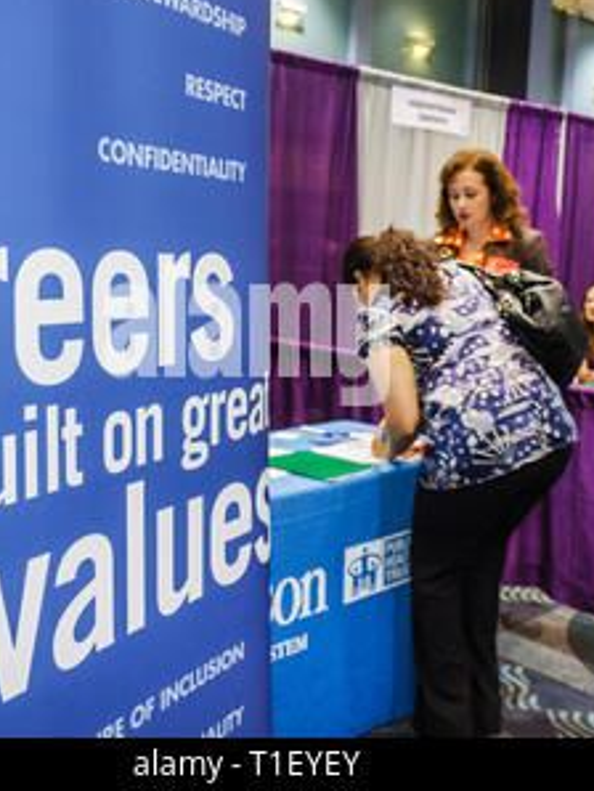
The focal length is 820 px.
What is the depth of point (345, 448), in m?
2.241
